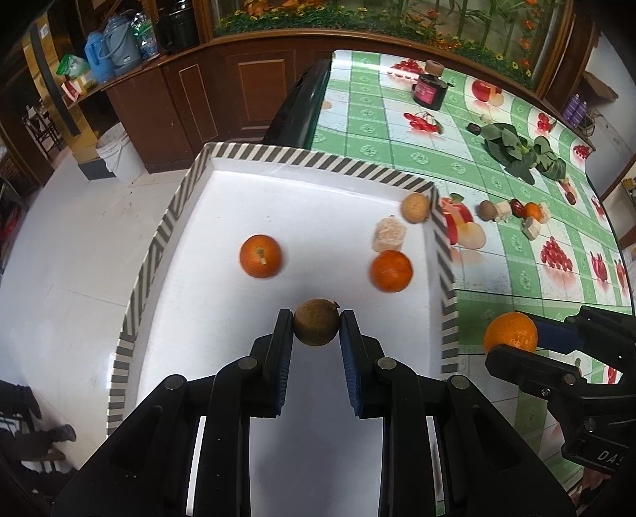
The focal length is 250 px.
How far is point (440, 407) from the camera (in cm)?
6.3
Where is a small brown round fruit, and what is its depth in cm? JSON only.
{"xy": [416, 205], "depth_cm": 20.8}
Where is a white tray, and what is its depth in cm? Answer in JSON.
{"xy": [314, 460], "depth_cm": 12.8}
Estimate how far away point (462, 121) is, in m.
0.34
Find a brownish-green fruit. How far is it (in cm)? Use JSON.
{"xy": [317, 318], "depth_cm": 11.1}
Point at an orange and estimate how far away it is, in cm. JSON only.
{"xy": [392, 271], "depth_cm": 17.3}
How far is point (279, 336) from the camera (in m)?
0.10
